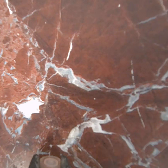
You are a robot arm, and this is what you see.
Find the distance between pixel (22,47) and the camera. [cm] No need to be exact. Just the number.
10

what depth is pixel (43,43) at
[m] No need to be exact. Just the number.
0.10

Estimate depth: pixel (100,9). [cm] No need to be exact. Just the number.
11

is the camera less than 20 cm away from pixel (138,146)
yes

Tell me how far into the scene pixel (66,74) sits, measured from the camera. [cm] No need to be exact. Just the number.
10

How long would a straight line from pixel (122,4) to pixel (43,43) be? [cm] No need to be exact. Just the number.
7

